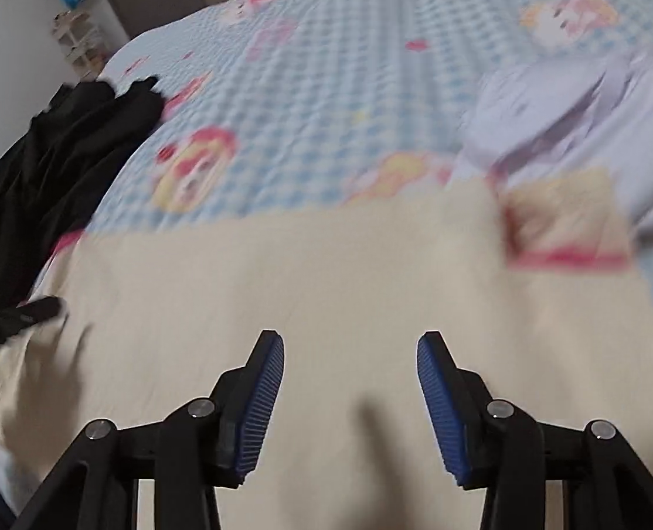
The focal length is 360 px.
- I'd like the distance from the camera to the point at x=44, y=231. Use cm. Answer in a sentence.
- In camera coordinates, the point at x=44, y=231 has a depth of 42 centimetres.
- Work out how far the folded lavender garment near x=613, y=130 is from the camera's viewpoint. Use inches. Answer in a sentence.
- The camera is separated from the folded lavender garment near x=613, y=130 by 6 inches.
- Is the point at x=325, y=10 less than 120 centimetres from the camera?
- yep
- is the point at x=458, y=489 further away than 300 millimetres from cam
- nope
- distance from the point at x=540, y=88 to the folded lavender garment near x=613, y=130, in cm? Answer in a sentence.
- The actual distance between the point at x=540, y=88 and the folded lavender garment near x=613, y=130 is close to 7 centimetres.
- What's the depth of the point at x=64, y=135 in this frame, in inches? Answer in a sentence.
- The point at x=64, y=135 has a depth from the camera of 18 inches.
